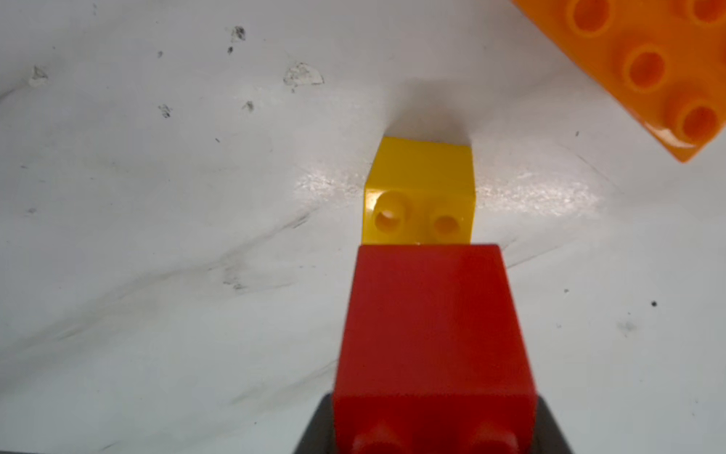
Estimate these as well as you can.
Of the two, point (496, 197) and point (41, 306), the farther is point (41, 306).
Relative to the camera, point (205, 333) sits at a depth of 21.9 cm.
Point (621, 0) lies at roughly 8.6 cm from the camera.
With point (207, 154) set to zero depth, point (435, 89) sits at -2.5 cm.
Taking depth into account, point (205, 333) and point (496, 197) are 13.1 cm apart.
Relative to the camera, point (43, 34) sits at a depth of 17.3 cm.
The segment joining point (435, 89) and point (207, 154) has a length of 8.5 cm.
